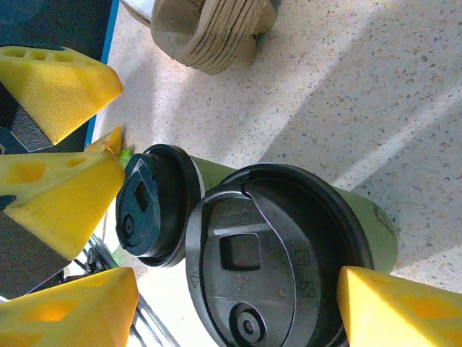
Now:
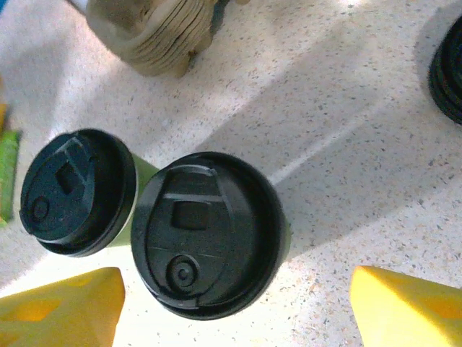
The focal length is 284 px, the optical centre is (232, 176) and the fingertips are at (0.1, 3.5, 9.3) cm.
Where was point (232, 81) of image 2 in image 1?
[304, 54]
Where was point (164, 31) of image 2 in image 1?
[216, 24]
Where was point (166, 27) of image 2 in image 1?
[217, 20]
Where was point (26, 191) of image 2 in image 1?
[119, 208]
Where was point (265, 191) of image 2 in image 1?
[327, 201]
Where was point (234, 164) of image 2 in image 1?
[284, 174]
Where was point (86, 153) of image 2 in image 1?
[150, 173]
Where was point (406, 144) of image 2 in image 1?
out of view
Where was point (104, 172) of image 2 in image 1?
[167, 189]
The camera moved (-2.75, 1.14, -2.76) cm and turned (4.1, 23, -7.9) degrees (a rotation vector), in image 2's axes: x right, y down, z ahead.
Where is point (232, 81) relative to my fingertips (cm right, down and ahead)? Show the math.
Match in image 1: (304, 54)
Lens distortion: small
Without the rotation = (304, 54) rotated by (-4.1, -23, 7.9) degrees = (202, 83)
Shift in x = 202 - 232 = -30 px
Pixels from centre = 202 - 232 = -30 px
Depth = (focal length * move right - pixels from centre * move ahead) / shift = (284 * (-2.75) - (-30) * (-2.76)) / (-30) = (-781 - 82.8) / (-30) = -863.8 / (-30) = 28.8 cm
Right of the camera = (x - centre x) * depth / focal length = (232 - 232) * 28.8 / 284 = 0.0 cm
Down from the camera = (y - centre y) * depth / focal length = (81 - 176) * 28.8 / 284 = -9.6 cm
From the fingertips = (right, down, depth) - fingertips = (0.0, -9.6, 28.8) - (0.1, 3.5, 9.3) = (-0.1, -13.1, 19.5) cm
Would closing now pinch that exact spot? no
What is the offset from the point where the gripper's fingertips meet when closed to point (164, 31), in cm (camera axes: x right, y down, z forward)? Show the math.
Match in image 1: (216, 24)
Lens distortion: small
Without the rotation = (216, 24) rotated by (-4.1, -23, 7.9) degrees = (118, 28)
Shift in x = 118 - 164 = -46 px
Pixels from centre = 118 - 232 = -114 px
Depth = (focal length * move right - pixels from centre * move ahead) / shift = (284 * (-2.75) - (-114) * (-2.76)) / (-46) = (-781 - 314.64) / (-46) = -1095.64 / (-46) = 23.8 cm
Right of the camera = (x - centre x) * depth / focal length = (164 - 232) * 23.8 / 284 = -5.7 cm
Down from the camera = (y - centre y) * depth / focal length = (31 - 176) * 23.8 / 284 = -12.2 cm
From the fingertips = (right, down, depth) - fingertips = (-5.7, -12.2, 23.8) - (0.1, 3.5, 9.3) = (-5.8, -15.7, 14.5) cm
Would closing now pinch that exact spot? no
